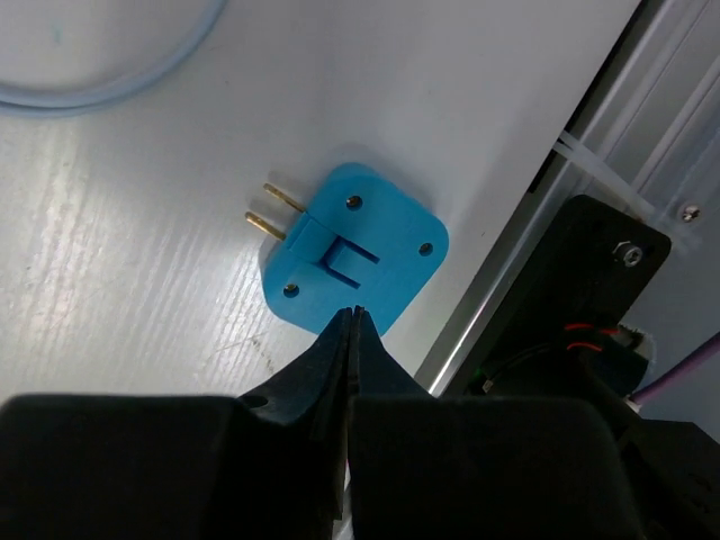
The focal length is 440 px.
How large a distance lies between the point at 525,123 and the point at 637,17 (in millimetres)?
59

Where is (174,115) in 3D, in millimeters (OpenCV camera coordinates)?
(-62, -48, 140)

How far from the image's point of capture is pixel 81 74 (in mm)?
128

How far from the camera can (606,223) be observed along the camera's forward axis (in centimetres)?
20.0

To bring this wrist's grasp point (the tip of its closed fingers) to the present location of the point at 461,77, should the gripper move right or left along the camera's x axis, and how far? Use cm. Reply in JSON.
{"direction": "right", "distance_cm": 3.9}

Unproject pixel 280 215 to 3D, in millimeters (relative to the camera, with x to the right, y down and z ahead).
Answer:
(-33, -19, 164)

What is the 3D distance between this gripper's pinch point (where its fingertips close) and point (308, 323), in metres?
0.029

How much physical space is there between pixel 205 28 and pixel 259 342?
11.8 cm

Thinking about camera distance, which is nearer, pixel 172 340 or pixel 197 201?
pixel 197 201

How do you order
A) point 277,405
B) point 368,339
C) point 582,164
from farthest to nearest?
1. point 582,164
2. point 368,339
3. point 277,405

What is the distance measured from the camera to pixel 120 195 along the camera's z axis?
14.6 centimetres

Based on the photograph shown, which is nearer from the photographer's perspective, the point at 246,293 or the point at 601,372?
the point at 246,293

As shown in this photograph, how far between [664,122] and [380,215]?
0.138 metres

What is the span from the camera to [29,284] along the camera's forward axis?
15.1cm

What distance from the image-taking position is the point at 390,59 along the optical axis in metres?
0.151

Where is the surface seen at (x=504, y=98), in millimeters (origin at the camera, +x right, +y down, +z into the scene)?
(52, -65, 169)

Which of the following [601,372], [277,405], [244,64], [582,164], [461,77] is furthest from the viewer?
[601,372]

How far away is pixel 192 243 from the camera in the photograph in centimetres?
16.0

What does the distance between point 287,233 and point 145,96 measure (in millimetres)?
64

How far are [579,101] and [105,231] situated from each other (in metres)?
0.187

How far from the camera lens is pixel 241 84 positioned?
141 millimetres

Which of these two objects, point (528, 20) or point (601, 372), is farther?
point (601, 372)

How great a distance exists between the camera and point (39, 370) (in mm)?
166

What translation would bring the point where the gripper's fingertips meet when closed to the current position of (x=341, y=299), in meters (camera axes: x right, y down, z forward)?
(-0.005, -0.006, 0.021)

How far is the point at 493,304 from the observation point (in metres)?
0.216

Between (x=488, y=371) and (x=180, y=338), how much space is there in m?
0.141

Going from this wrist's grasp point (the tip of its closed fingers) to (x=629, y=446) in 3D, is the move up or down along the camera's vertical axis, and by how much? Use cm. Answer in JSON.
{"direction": "down", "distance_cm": 4.4}
